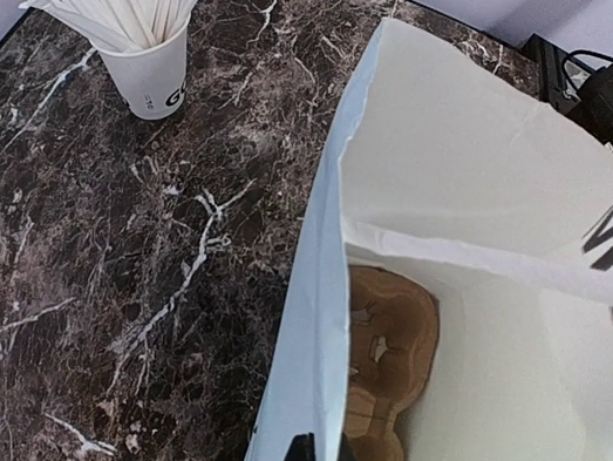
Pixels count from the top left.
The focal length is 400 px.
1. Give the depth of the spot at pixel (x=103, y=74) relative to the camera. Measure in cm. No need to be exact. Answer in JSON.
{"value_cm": 39}
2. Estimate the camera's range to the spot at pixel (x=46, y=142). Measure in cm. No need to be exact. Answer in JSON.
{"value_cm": 35}
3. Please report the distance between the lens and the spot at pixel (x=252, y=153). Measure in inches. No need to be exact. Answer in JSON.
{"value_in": 15}
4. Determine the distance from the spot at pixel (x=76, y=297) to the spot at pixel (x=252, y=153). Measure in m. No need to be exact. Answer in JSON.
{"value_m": 0.21}
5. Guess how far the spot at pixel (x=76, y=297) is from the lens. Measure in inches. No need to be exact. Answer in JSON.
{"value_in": 12}
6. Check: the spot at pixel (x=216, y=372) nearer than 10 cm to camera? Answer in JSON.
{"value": false}
